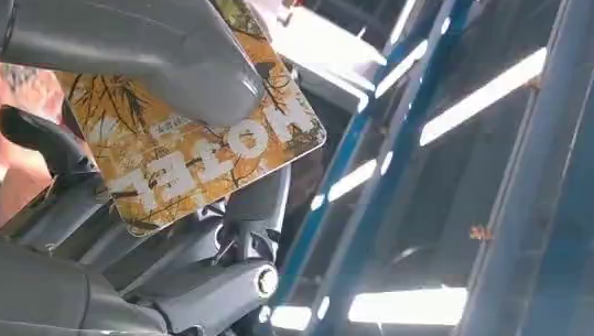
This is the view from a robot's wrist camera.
(1) Which of these two is further from the camera: the spot at pixel (517, 230), the spot at pixel (541, 292)?
Solution: The spot at pixel (517, 230).
(2) Can you tell if the spot at pixel (584, 194) is more than 4m away from the camera? Write 1 for yes and 0 for no.
Solution: 0
(3) How far into the scene is the spot at pixel (577, 228), counting from the camera (m)?
Solution: 2.33m.
(4) The spot at pixel (548, 159) is how far from the camera (m)?
Solution: 2.72m.
